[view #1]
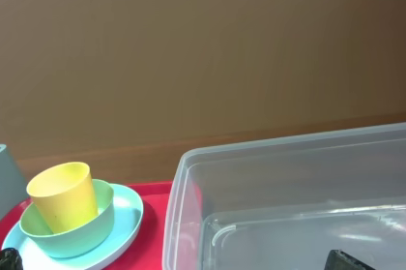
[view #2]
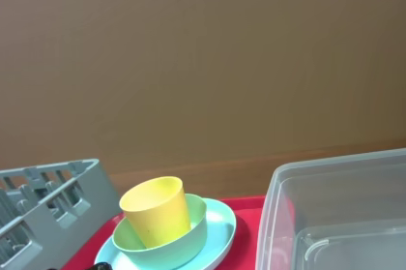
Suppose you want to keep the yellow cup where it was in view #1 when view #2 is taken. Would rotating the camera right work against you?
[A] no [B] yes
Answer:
A
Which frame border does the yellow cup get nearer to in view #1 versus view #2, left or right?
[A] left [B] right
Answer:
A
